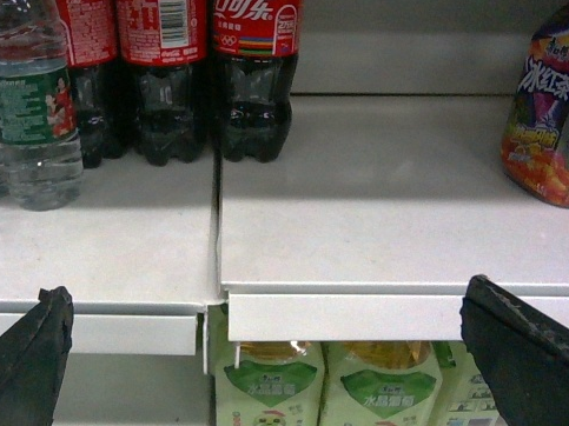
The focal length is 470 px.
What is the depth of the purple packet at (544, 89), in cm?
37.3
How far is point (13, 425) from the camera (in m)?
0.075
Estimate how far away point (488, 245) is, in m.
0.336
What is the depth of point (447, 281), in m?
0.302
